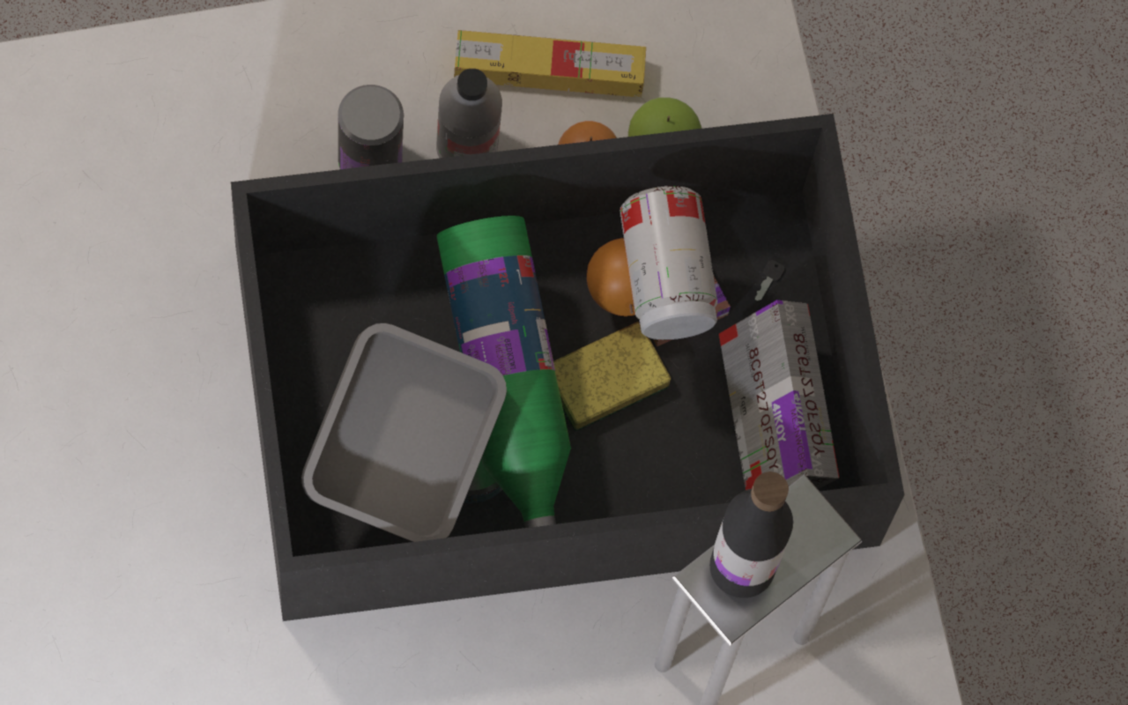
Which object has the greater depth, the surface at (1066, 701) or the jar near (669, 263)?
surface at (1066, 701)
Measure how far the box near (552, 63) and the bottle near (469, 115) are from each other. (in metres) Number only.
0.17
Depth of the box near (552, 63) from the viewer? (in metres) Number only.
3.75
